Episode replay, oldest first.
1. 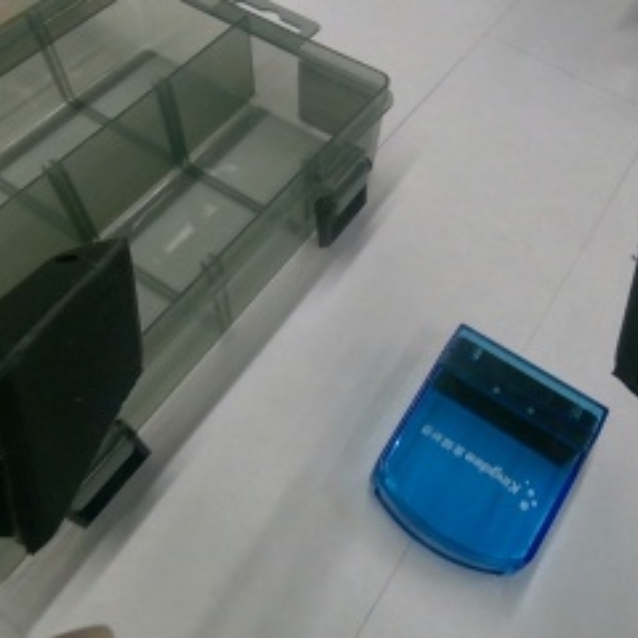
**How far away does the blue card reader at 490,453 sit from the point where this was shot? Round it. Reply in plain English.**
Estimated at 16 centimeters.

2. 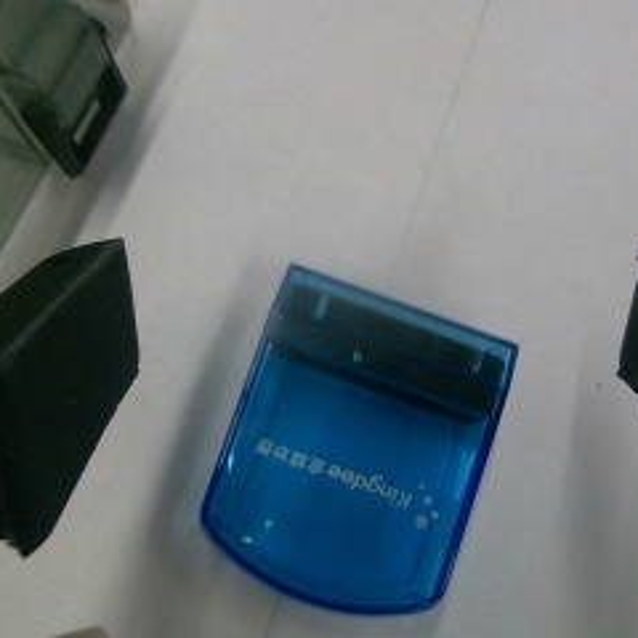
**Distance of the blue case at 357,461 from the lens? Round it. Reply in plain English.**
The depth is 11 centimeters.

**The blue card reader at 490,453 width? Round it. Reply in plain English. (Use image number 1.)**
I'd put it at 5 centimeters.

